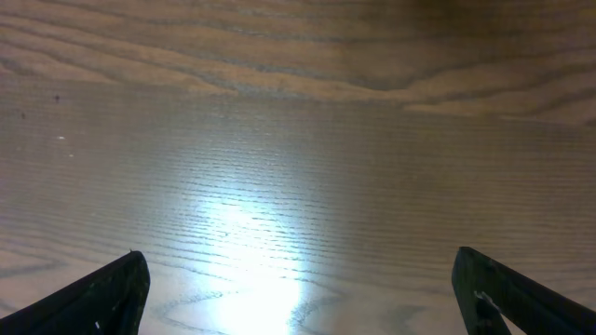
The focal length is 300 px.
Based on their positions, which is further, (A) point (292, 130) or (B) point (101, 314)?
(A) point (292, 130)

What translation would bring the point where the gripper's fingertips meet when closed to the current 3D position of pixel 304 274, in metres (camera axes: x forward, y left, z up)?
(0.190, -0.009, -0.067)

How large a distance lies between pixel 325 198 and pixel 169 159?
0.472 feet

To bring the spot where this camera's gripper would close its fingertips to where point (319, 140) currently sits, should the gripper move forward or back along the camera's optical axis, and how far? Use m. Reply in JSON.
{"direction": "forward", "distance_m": 0.163}

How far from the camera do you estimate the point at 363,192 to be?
0.868 feet

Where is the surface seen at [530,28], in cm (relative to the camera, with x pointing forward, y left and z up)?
(23.0, -18.1, 10.6)

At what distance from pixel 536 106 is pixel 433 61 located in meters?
0.092

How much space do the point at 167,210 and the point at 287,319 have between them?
157 millimetres

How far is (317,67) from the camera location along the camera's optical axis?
0.246 metres

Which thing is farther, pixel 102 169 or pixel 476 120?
pixel 102 169

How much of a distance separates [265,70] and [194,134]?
0.083 meters

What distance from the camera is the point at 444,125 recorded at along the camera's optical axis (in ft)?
0.816

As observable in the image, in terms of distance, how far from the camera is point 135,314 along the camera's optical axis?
9.0 cm

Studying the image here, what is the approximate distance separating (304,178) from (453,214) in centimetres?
13.5

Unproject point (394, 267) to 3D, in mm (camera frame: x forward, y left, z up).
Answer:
(278, -91, -94)

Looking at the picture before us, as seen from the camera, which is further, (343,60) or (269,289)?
(269,289)

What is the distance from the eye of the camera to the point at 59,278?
0.995ft

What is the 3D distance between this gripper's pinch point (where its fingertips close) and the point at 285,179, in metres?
0.174

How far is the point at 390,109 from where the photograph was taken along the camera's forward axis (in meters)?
0.249

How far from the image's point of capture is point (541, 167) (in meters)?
0.251

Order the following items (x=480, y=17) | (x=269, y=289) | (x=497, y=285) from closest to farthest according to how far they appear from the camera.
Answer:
(x=497, y=285) < (x=480, y=17) < (x=269, y=289)

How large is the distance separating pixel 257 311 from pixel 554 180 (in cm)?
29.1

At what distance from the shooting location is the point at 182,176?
0.272m

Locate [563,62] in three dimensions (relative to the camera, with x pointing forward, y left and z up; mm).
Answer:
(234, -210, 81)

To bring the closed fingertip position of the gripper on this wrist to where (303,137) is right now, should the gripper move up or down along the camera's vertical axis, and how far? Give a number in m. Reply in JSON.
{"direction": "up", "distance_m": 0.059}

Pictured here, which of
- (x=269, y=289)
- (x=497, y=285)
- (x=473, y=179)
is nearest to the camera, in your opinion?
(x=497, y=285)

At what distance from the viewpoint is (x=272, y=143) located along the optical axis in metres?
0.261
